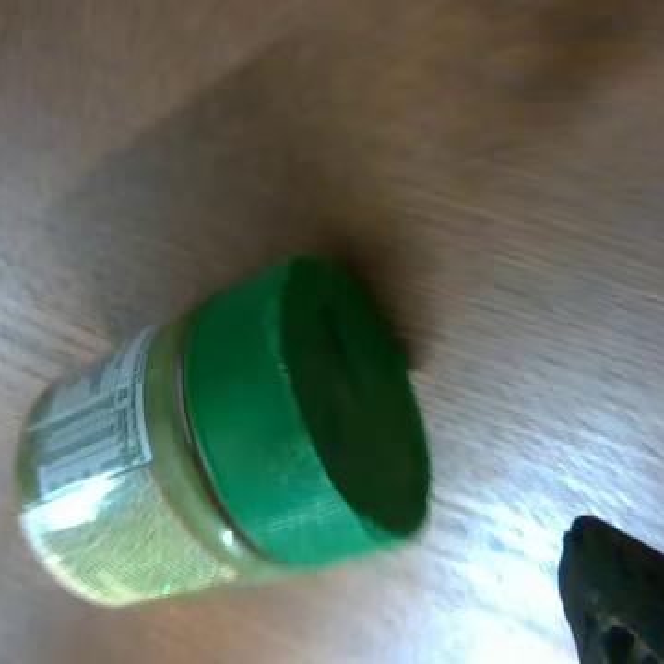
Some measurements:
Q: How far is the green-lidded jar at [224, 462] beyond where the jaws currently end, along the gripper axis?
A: About 0.9 in
